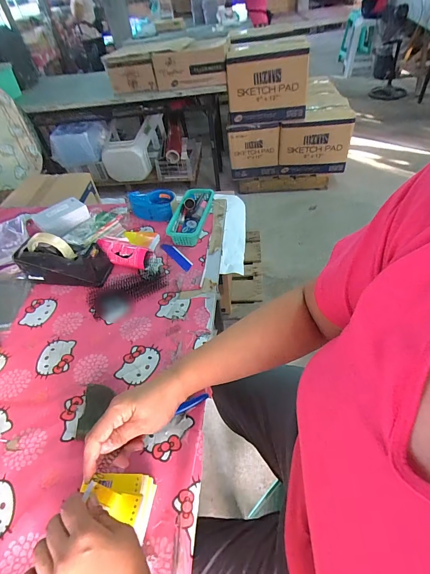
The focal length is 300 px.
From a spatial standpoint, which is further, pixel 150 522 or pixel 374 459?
pixel 150 522

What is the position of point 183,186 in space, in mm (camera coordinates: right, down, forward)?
(-249, -784, 2359)

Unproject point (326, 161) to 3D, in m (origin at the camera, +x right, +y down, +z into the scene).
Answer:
(0.737, -0.832, 2.010)

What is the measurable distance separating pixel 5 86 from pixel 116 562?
265.5 cm

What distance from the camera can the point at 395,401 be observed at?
0.668 feet

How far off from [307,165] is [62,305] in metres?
1.884

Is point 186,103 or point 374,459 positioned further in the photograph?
point 186,103

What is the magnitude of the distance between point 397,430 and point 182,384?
24.8cm

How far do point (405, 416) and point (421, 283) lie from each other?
89 millimetres

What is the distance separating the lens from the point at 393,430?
19.8 centimetres

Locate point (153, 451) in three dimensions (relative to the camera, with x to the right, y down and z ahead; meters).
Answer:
(-0.095, 0.257, 0.473)

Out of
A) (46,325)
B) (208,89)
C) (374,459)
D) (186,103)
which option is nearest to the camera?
(374,459)

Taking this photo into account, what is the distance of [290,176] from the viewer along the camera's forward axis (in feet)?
6.920

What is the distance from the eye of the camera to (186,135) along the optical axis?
7.760 feet

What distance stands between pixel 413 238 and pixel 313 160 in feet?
6.705

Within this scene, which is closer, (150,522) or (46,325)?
(150,522)

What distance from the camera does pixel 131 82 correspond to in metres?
1.793

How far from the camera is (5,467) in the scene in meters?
0.476

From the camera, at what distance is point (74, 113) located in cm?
199.9

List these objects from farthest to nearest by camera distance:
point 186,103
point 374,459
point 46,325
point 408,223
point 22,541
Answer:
1. point 186,103
2. point 46,325
3. point 22,541
4. point 408,223
5. point 374,459

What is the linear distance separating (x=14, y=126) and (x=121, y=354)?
192.7 cm

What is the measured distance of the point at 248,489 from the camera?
3.371 ft

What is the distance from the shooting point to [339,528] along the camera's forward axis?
0.707 feet
